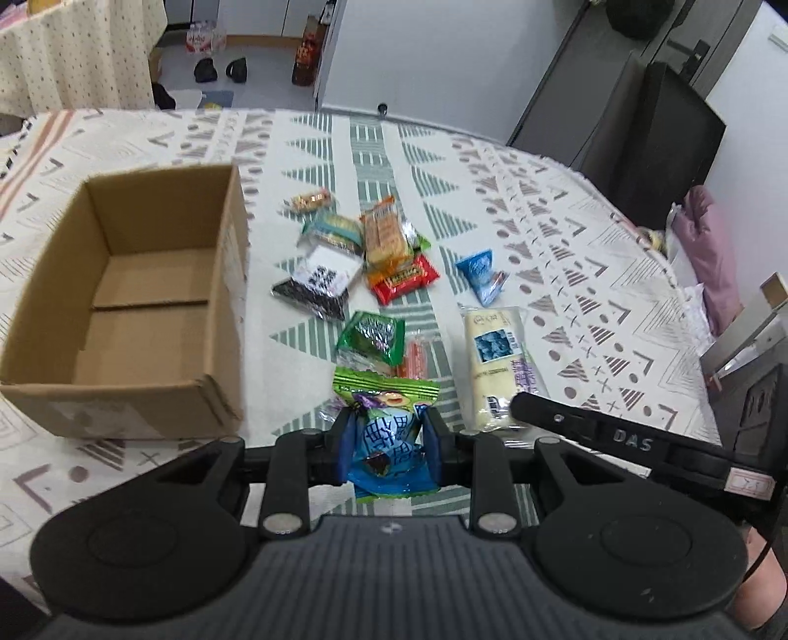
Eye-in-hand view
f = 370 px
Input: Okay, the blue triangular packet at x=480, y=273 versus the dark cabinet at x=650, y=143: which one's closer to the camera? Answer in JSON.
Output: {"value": "blue triangular packet"}
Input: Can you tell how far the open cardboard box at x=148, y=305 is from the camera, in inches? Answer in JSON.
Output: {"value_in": 11}
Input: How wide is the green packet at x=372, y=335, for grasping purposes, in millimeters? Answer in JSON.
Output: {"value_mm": 52}
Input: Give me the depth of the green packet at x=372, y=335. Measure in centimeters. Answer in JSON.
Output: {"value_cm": 30}
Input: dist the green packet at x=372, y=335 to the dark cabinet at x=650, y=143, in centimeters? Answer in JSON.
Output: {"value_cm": 74}
